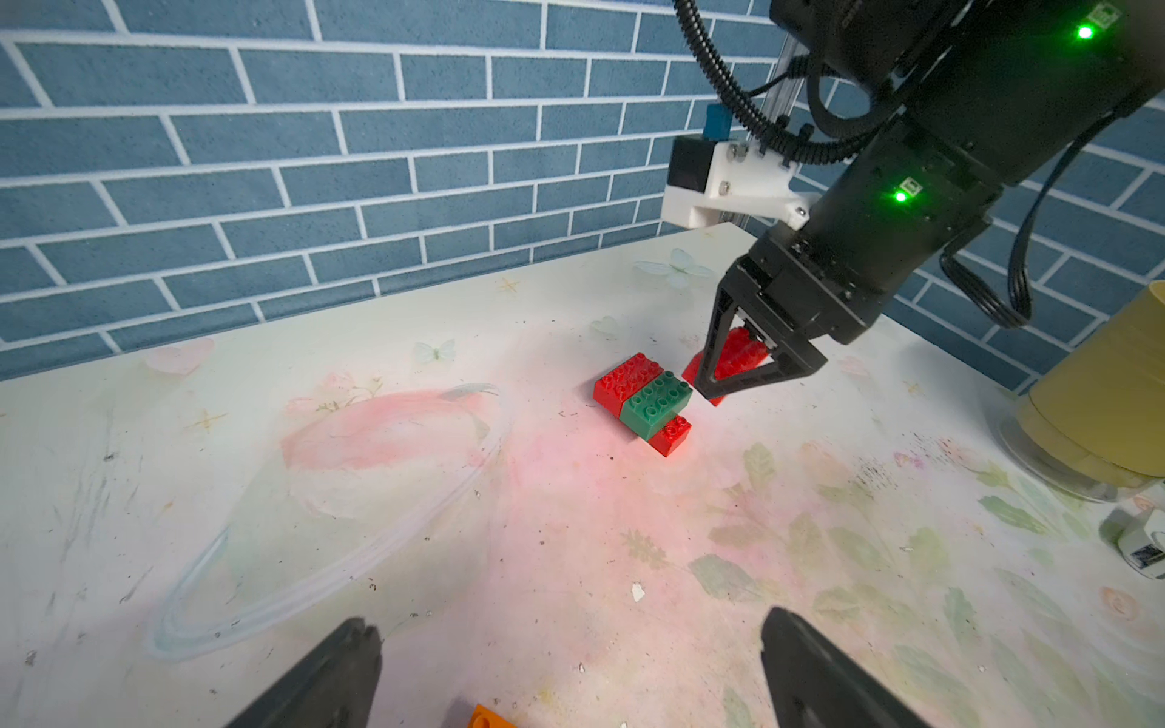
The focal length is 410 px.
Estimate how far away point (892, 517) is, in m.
0.344
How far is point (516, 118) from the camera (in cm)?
45.0
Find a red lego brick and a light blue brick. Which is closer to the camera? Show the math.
Red lego brick: pixel (628, 377), depth: about 36.7 cm
Light blue brick: pixel (87, 74), depth: about 28.4 cm
Compare the depths: 28.4 < 36.7
Answer: light blue brick
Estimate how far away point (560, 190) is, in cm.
53.4
